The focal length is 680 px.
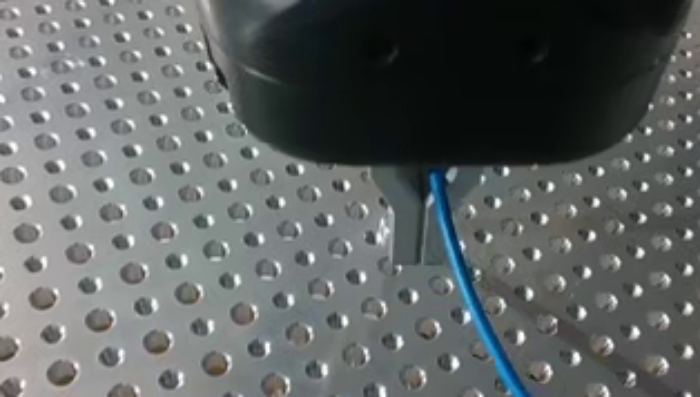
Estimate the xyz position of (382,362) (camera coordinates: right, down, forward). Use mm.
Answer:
(11, 55, 224)

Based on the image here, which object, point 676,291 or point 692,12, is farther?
point 692,12

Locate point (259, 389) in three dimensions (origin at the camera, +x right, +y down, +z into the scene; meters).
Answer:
(-0.028, 0.060, 0.212)

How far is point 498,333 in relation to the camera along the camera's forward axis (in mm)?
239

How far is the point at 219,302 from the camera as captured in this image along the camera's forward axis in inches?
9.10

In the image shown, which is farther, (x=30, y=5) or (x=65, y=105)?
(x=30, y=5)

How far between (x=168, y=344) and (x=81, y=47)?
0.506ft

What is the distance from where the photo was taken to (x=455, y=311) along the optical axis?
9.56 inches

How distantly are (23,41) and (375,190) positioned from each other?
16.8 cm

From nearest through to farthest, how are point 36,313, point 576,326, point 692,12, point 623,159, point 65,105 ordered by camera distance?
point 36,313, point 576,326, point 65,105, point 623,159, point 692,12

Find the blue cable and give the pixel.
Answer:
(480, 320)

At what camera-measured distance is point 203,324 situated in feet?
0.742

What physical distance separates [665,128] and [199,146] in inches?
8.69

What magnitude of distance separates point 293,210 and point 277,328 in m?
0.052

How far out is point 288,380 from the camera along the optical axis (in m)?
0.216

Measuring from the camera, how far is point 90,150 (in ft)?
0.878

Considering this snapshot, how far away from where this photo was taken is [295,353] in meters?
0.222

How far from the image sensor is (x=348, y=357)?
22.5 centimetres
